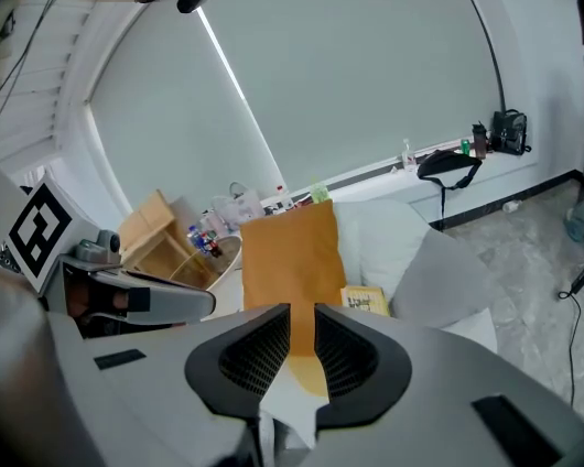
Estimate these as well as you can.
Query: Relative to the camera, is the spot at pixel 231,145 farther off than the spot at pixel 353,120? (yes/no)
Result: Yes.
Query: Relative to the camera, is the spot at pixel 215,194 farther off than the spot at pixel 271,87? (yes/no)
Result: Yes.
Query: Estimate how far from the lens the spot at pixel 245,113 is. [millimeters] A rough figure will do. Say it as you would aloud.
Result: Nine hundred two millimetres.
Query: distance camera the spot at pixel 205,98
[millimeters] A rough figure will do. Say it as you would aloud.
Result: Eight hundred forty-seven millimetres.
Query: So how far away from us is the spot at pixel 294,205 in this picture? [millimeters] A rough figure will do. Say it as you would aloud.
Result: One thousand thirty-one millimetres.
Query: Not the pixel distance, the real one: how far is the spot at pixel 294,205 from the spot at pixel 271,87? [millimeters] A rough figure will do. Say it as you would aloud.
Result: Seven hundred thirty-nine millimetres.
